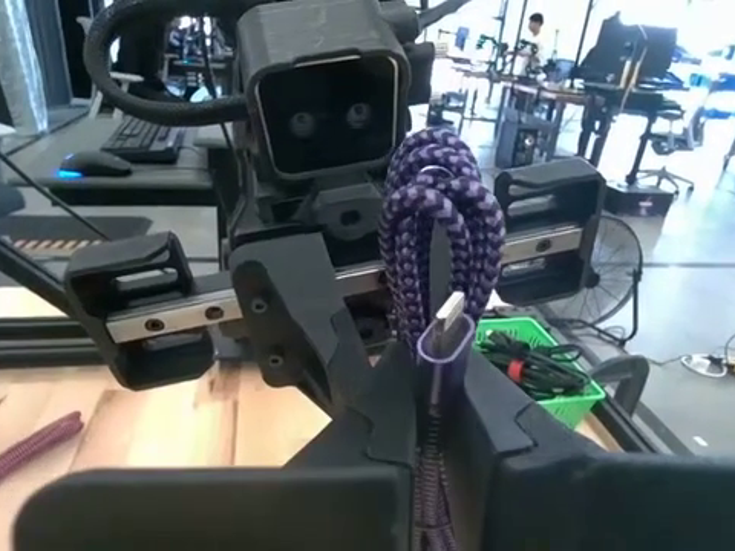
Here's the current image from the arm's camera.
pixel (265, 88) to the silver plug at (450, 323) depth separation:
2.5 inches
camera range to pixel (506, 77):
192.8 inches
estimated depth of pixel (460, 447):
3.1 inches
